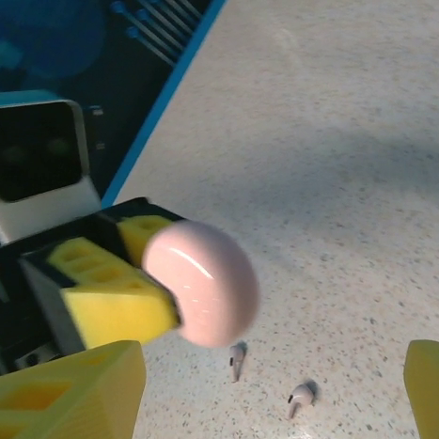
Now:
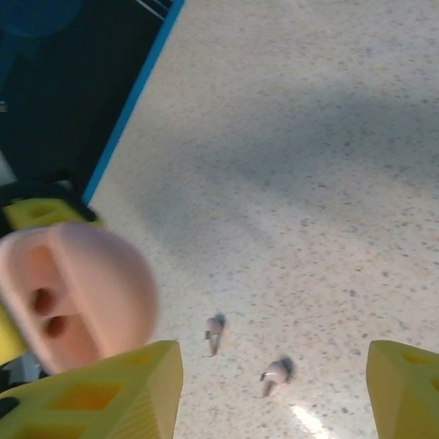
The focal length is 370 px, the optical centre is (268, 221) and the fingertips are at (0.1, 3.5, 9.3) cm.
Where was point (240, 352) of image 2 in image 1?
[263, 378]
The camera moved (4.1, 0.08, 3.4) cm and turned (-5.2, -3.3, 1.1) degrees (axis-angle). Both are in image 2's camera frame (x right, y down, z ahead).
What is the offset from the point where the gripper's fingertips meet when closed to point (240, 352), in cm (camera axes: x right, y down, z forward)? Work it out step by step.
Same point in image 1: (263, 378)
Lens distortion: small
With the camera's turn undone = (263, 378) rotated by (5.2, 3.3, -1.1) degrees = (287, 340)
Disparity in x = 287 - 240 = 47 px
Pixels from centre = 287 - 268 = 19 px
Depth = (focal length · move right - pixels from centre · move ahead) / disparity = (370 · 4.1 - 19 · 3.4) / 47 = (1517 - 64.6) / 47 = 1452.4 / 47 = 30.9 cm
Right of the camera = (x - centre x) · depth / focal length = (240 - 268) · 30.9 / 370 = -2.3 cm
Down from the camera = (y - centre y) · depth / focal length = (352 - 221) · 30.9 / 370 = 10.9 cm
From the fingertips = (right, down, depth) - fingertips = (-2.3, 10.9, 30.9) - (0.1, 3.5, 9.3) = (-2.4, 7.4, 21.6) cm
Between the fingers? no
